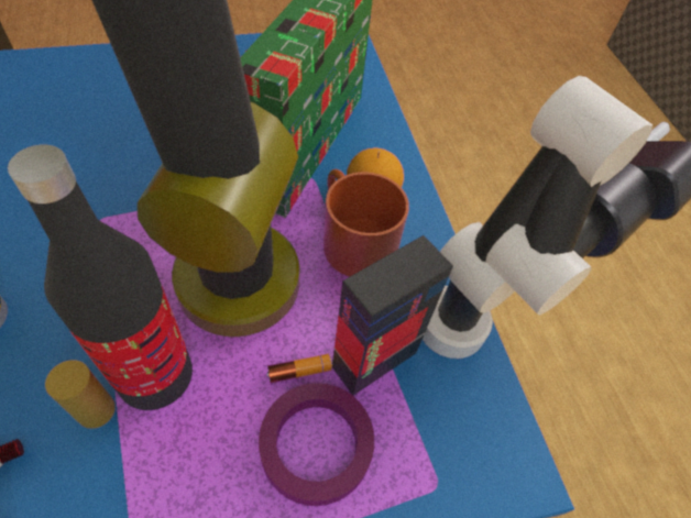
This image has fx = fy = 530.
Input: Range to the mug at pixel (x=364, y=213) in cm?
Output: 67.1 cm
Input: How far are the point at (x=121, y=407) and the mug at pixel (x=364, y=213) from each other in cm?
Output: 34.9 cm
Input: nearer the camera? the point at (x=48, y=322) or the box at pixel (x=387, y=312)
Output: the box at pixel (x=387, y=312)
Input: The point at (x=590, y=168) further away than the cylinder at pixel (x=80, y=394)? (yes/no)
Output: no
Input: Which is farther from the spot the photo was taken from, the point at (x=670, y=211) or the point at (x=311, y=235)?
Output: the point at (x=311, y=235)
Input: Looking at this photo, is the point at (x=225, y=242) farther from the camera than the point at (x=479, y=334)? (yes/no)
Output: no
Input: Let me know the depth of the point at (x=121, y=407). Give it in cm.
Output: 52.5 cm
Input: how far the cylinder at pixel (x=80, y=394) from the point at (x=225, y=242)
Give it in cm.
Output: 17.9 cm
